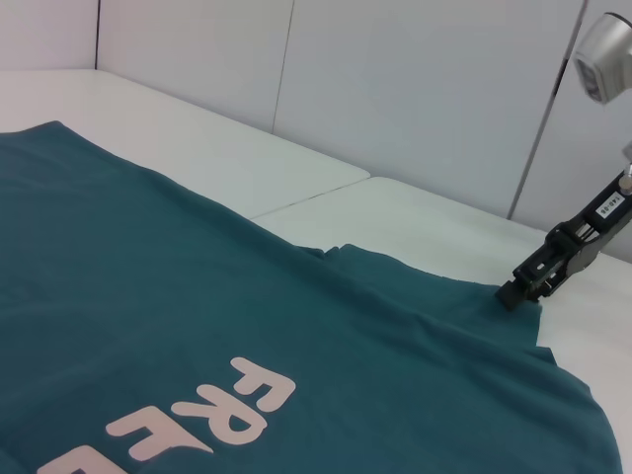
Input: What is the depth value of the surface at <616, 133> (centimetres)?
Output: 69
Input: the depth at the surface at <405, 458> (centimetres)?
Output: 33
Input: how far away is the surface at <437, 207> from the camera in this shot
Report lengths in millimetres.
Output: 763
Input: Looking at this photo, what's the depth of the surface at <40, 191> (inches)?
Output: 23
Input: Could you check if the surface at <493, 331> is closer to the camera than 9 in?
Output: no
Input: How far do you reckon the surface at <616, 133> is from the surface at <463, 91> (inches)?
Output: 7
